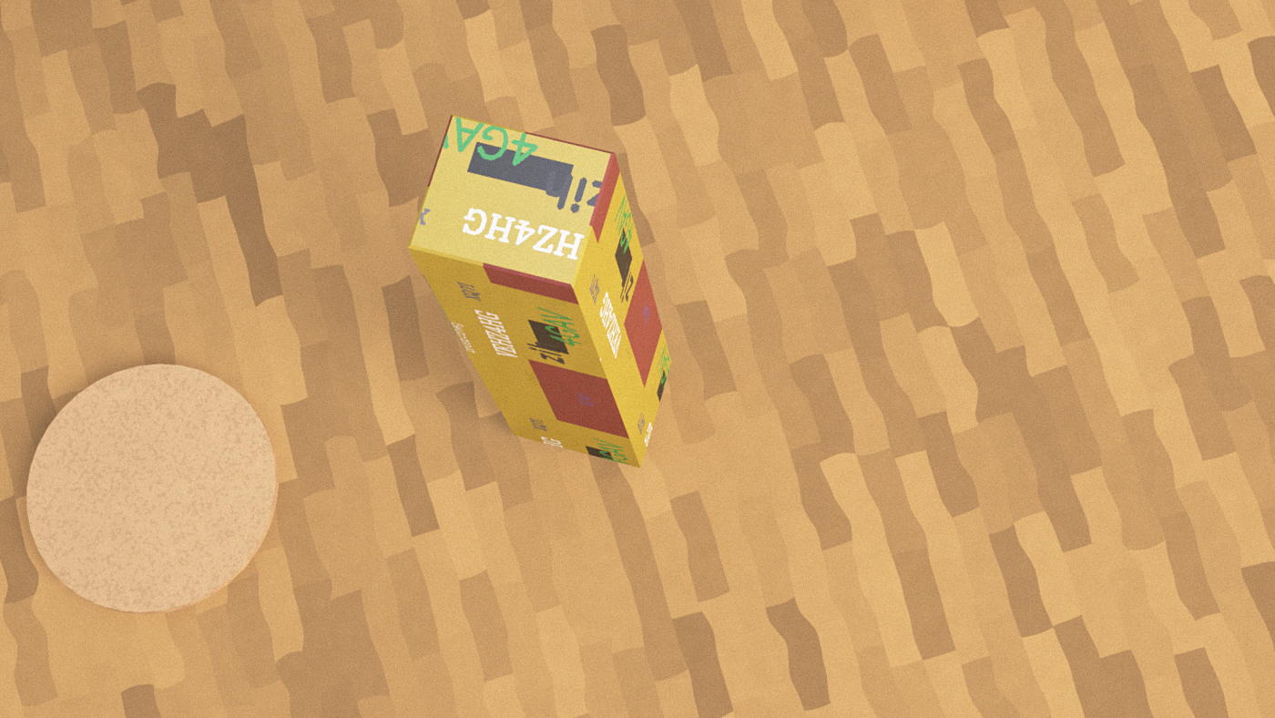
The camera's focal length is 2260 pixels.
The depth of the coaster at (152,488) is 771 millimetres.
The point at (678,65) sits 803 millimetres from the camera.
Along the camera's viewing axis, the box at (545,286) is 583 millimetres out.
